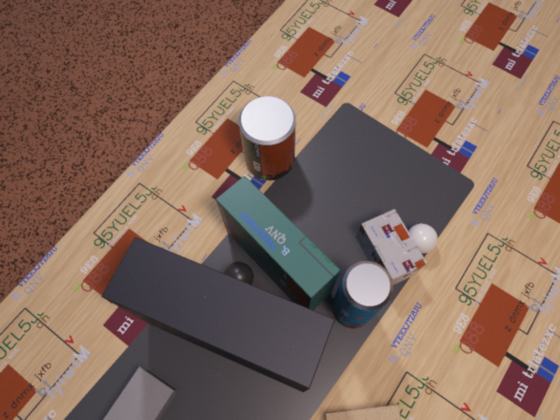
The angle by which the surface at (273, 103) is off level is 0°.
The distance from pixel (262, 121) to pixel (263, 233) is 0.154 meters.
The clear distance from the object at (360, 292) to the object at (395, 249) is 0.024 meters.
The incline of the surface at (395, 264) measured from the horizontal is 0°.
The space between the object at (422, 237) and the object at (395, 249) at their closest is 0.005 meters.
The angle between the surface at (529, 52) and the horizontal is 0°.
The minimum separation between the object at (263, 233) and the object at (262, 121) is 0.052 meters.
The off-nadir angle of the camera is 22°.
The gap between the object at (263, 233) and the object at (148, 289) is 0.021 meters.
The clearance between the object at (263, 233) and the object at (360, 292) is 0.006 meters.
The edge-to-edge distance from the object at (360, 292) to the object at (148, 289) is 0.031 meters.
